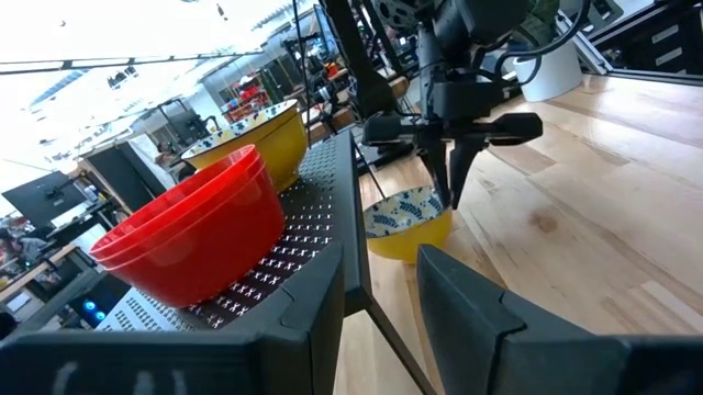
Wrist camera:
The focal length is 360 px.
Please verify whether the lens is less than 0.3m from the spot at (477, 159). (yes/no)
Answer: no
Please verify whether the lens is less than 9m from the spot at (38, 148). (yes/no)
Answer: yes
Please verify whether the lens is less than 9m from the spot at (59, 86). (yes/no)
Answer: yes
Please verify whether the lens is less than 2m from the spot at (130, 175). (yes/no)
Answer: no
Please verify whether the lens is less than 2m from the spot at (227, 78). (yes/no)
Answer: no
Please verify whether the lens is less than 2m from the spot at (67, 108). (yes/no)
Answer: no
